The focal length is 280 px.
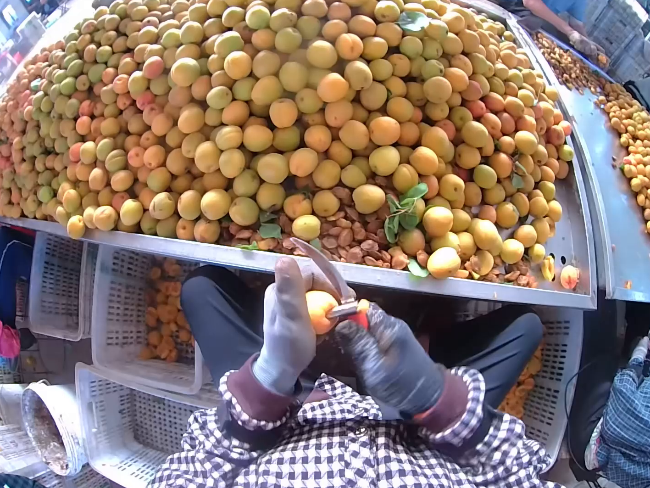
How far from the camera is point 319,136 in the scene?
40.2cm

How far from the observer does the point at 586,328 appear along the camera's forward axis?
0.51 m

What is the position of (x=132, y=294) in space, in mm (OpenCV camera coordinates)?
(-601, 149, 717)

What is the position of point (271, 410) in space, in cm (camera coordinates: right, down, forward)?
(-5.2, 16.0, 23.6)

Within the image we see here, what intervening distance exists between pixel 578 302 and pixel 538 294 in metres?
0.12

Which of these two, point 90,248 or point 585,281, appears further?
point 90,248

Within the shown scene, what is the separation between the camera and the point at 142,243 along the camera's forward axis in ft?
1.32

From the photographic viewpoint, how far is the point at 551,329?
66.5 centimetres

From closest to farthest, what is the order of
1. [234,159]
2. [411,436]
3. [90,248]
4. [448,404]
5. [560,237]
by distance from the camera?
[448,404]
[411,436]
[234,159]
[560,237]
[90,248]

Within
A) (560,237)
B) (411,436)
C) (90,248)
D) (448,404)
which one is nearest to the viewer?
(448,404)

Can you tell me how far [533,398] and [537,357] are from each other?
14.8 cm

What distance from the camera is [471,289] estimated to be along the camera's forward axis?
377 millimetres

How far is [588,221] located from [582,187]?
3.49 inches

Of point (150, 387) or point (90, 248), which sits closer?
point (150, 387)

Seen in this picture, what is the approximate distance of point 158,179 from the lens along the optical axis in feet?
1.35

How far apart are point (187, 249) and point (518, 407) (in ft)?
3.37

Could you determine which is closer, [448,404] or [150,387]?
[448,404]

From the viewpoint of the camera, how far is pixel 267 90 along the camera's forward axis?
37.4 centimetres

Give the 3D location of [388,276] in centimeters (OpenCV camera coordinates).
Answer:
(8.9, 4.5, 38.4)

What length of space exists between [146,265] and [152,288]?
8.2 centimetres

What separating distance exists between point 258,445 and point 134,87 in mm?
605

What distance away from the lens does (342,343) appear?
0.753 feet

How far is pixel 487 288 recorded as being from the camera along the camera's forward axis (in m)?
0.38
